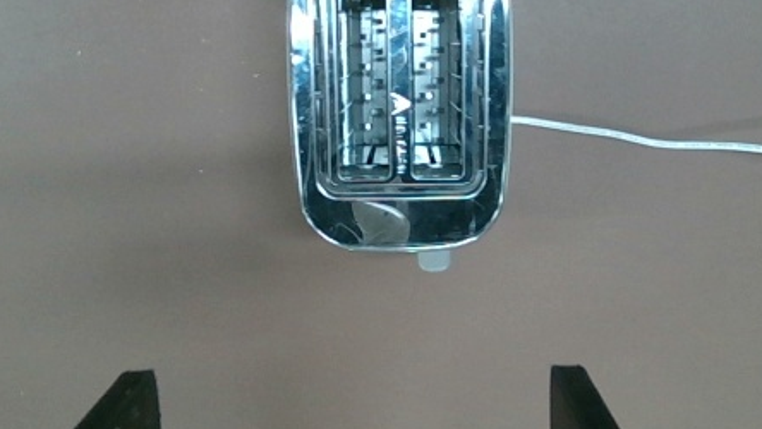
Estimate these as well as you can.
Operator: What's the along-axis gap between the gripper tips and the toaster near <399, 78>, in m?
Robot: It's 0.308 meters.
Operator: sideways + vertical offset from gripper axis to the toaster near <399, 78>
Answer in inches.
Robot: You'd move 0.5 inches to the right and 2.6 inches up.
